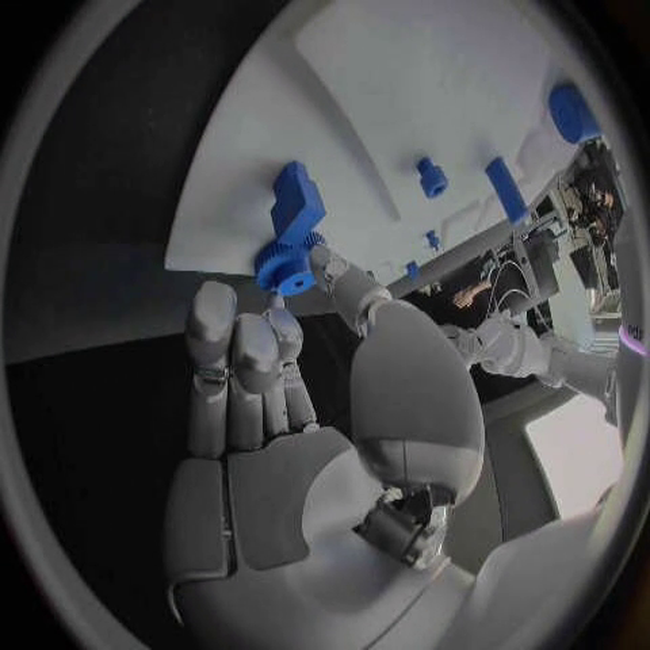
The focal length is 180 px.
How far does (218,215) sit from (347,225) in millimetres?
92

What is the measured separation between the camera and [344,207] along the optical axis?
112 millimetres

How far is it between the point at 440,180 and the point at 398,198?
1.35 inches

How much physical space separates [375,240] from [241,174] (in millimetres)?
140

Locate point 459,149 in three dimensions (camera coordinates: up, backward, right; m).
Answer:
(0.079, -0.067, 0.079)

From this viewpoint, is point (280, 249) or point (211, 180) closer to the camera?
point (211, 180)

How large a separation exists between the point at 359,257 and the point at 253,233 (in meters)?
0.129

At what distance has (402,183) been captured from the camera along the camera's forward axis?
86 millimetres

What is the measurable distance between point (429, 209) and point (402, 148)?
9.6 centimetres

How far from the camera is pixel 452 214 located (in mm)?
165

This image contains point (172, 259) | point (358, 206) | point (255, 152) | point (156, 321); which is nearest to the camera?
point (255, 152)

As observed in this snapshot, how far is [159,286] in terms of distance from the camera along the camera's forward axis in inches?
4.21

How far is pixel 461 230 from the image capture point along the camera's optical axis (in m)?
0.204

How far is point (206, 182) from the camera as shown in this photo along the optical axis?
0.201 feet

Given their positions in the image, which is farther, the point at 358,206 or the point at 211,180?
the point at 358,206

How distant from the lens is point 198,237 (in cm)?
8.5

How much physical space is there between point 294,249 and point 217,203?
2.27 inches

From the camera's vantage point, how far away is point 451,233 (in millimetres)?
201

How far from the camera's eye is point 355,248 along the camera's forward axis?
0.570ft

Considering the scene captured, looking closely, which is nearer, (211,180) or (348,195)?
(211,180)

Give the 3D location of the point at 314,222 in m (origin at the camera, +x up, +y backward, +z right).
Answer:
(0.035, -0.073, -0.002)

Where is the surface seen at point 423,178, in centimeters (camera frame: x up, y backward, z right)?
(5.8, -7.1, 5.1)

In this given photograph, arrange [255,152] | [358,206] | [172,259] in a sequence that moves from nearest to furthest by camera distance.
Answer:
1. [255,152]
2. [172,259]
3. [358,206]
